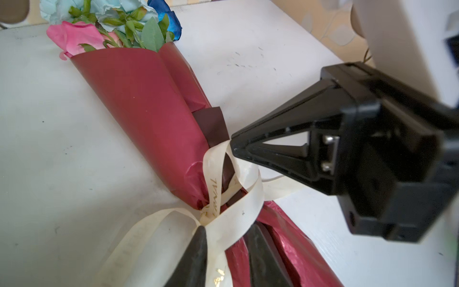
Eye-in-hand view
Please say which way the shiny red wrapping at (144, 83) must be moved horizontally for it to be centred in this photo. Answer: right
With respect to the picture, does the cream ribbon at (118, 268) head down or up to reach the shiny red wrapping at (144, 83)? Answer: up
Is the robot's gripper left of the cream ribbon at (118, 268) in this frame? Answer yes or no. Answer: no
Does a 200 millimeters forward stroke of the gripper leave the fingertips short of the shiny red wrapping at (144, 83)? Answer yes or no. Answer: no
